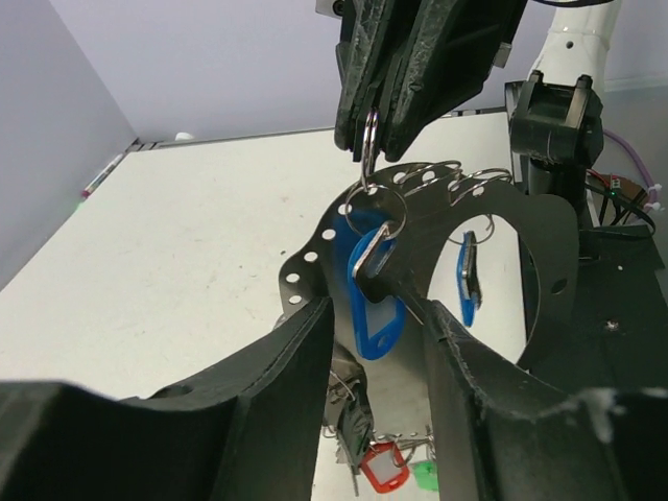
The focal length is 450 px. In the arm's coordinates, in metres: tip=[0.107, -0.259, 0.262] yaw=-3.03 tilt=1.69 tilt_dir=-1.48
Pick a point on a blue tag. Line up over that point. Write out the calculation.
Blue tag: at (375, 344)
Going straight down, the gripper lands at: (377, 307)
Error right in the image ≈ -0.003 m
Error up in the image ≈ -0.007 m
Image right, in the arm's axes = (cos(yaw), sin(yaw)) = (cos(-3.03), sin(-3.03)) = (-0.994, -0.111)
Image up, in the arm's axes = (-sin(yaw), cos(yaw)) = (0.111, -0.994)
Move = error right × image right + error up × image up = -0.003 × (-0.994, -0.111) + (-0.007) × (0.111, -0.994) = (0.002, 0.007) m
Goal = tip + move = (0.107, -0.259) + (0.002, 0.007) = (0.109, -0.252) m
Distance to move = √(0.002² + 0.007²) = 0.007 m
Lined up to begin with (within 0.02 m)? 0.007 < 0.02, so yes
